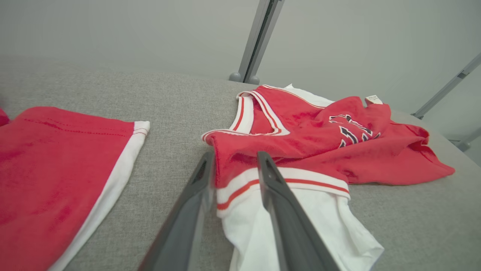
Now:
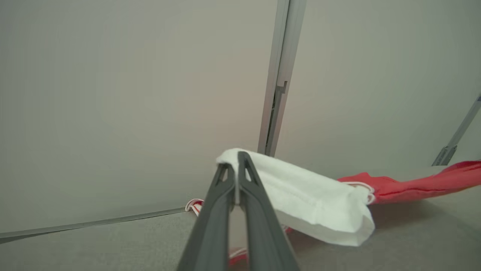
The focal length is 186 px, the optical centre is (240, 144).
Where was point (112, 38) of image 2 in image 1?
out of view
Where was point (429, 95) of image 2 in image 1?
[426, 48]
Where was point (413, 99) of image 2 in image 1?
[409, 48]
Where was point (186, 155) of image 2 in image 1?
[177, 42]
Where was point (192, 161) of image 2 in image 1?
[183, 51]
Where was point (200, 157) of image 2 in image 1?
[191, 49]
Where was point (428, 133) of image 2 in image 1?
[412, 90]
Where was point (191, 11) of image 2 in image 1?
out of view
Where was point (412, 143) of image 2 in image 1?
[394, 96]
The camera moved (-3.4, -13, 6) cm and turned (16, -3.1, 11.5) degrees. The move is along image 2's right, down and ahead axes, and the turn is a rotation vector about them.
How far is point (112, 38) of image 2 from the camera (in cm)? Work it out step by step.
In image 1: out of view, so can't triangulate
Estimated depth ~ 35.1 cm
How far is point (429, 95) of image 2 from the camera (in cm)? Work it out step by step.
In image 1: (426, 48)
Lens distortion: too large to triangulate
Estimated depth ~ 67.8 cm
